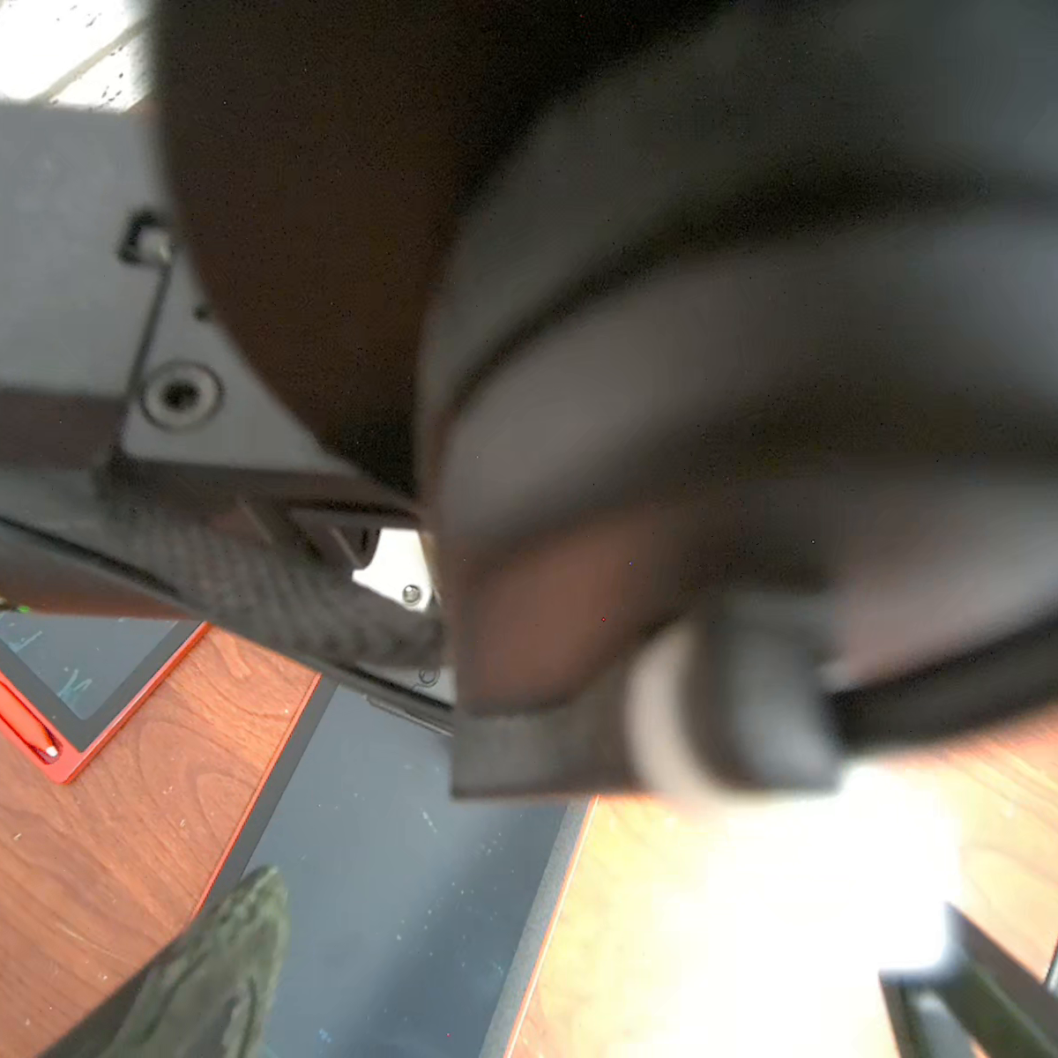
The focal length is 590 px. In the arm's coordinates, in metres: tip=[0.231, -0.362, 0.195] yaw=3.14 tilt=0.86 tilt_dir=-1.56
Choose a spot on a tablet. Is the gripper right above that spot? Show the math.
Tablet: pixel (428, 883)
Where the gripper would land: (590, 830)
Error right in the picture ≈ -0.069 m
Error up in the picture ≈ -0.019 m
Picture right, in the arm's axes = (cos(yaw), sin(yaw)) = (cos(3.14), sin(3.14)) = (-1.000, 0.002)
Picture up, in the arm's axes = (-sin(yaw), cos(yaw)) = (-0.002, -1.000)
Move = error right * picture right + error up * picture up = -0.069 * (-1.000, 0.002) + (-0.019) * (-0.002, -1.000) = (0.069, 0.019) m
Target = tip + move = (0.231, -0.362) + (0.069, 0.019) = (0.300, -0.343) m
Distance to move = sqrt(0.069^2 + 0.019^2) = 0.072 m
Lined up (within 0.02 m)? 0.072 >= 0.02, so no
